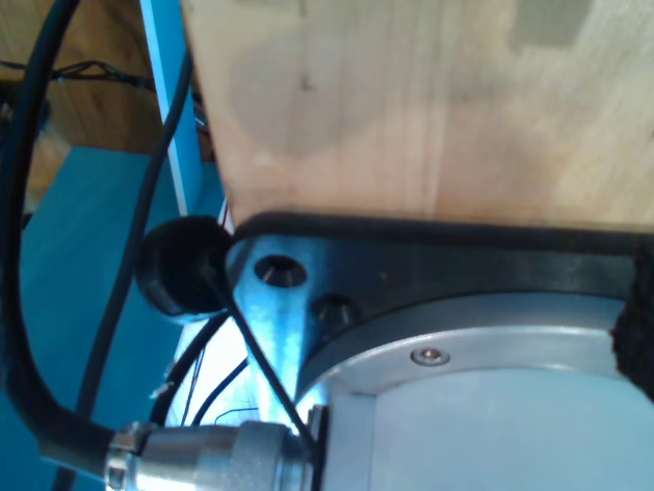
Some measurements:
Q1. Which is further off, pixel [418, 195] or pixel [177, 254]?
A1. pixel [177, 254]

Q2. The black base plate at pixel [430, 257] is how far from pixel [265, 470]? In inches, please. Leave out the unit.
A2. 2.5

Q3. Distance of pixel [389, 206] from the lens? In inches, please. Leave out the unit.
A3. 5.2

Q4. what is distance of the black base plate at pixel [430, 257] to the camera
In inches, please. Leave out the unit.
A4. 5.2

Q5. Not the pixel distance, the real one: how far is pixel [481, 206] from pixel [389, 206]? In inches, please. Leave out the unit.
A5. 0.7

